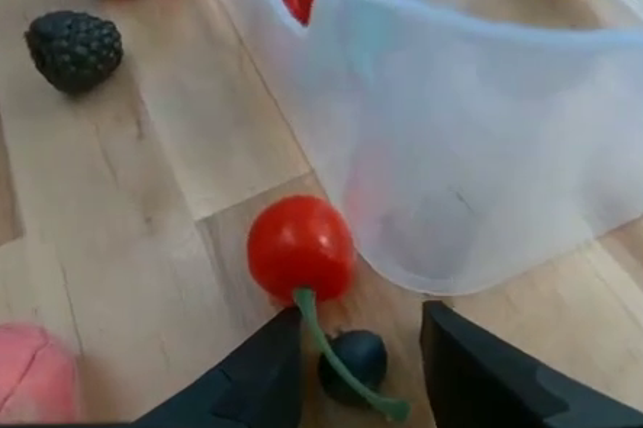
Of the two ends of the x-interval covering the small dark berry at (354, 356) and the pink candy-like berry at (13, 375), which, right or left, is set by the small dark berry at (354, 356)?
right

If you packed items into a bag while scanning the picture left to right, would the small dark berry at (354, 356) go in after the pink candy-like berry at (13, 375)?
yes

If the camera had to face away from the blackberry, which way would it rotate, right or left?
right

If this image is rotated 90 degrees counterclockwise, would the blackberry end up above or below the gripper?
below

